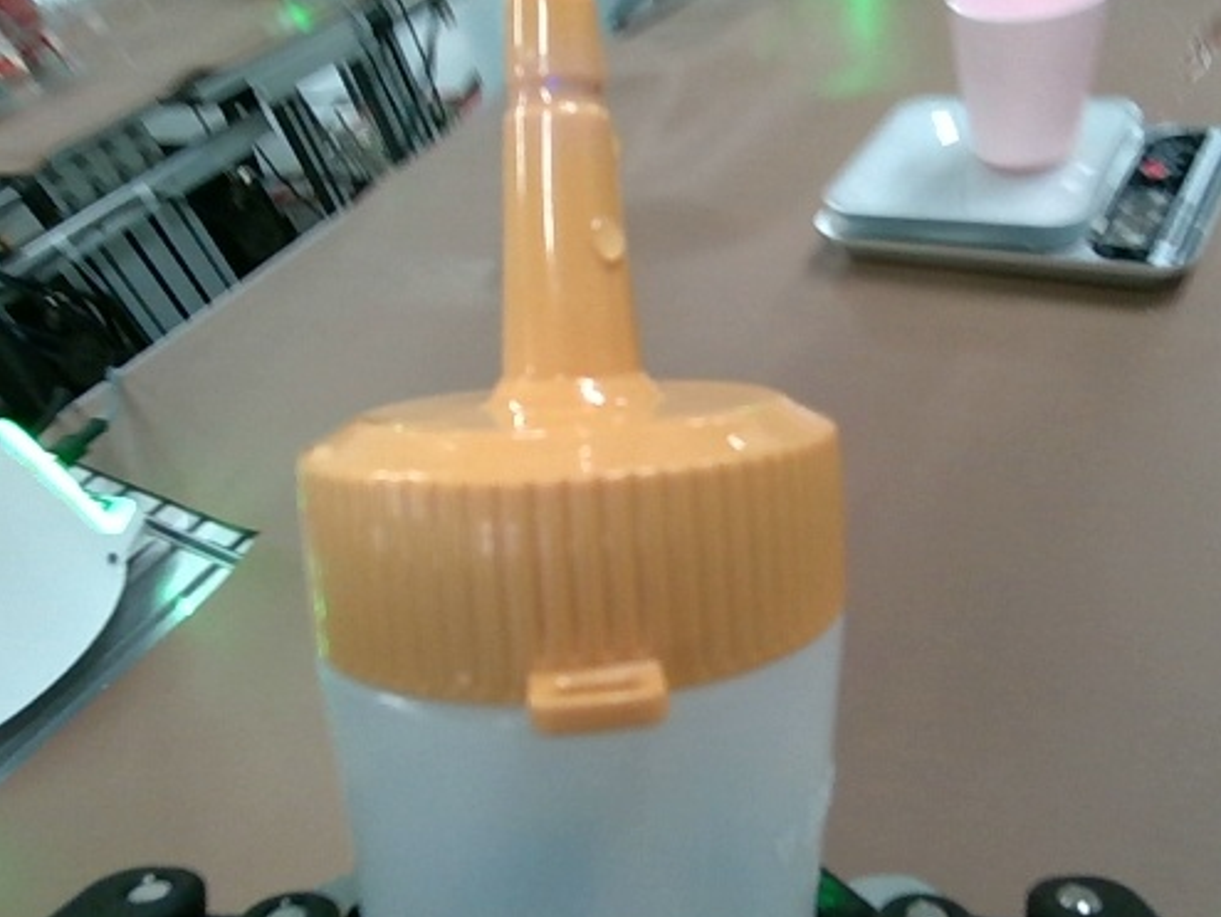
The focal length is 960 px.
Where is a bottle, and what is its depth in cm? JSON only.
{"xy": [574, 569], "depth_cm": 7.9}
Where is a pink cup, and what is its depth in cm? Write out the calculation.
Position in the image: (1024, 16)
Opposite edges: (957, 77), (1096, 54)
Span in pixels = √((1096 - 957)² + (77 - 54)²) = 141 px
Real span ≈ 6.7 cm
Depth = focal length · real span / span in pixels = 960 · 6.7 / 141 = 45.6 cm
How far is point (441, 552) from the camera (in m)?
0.08
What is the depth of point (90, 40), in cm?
162.4
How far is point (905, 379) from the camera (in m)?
0.46
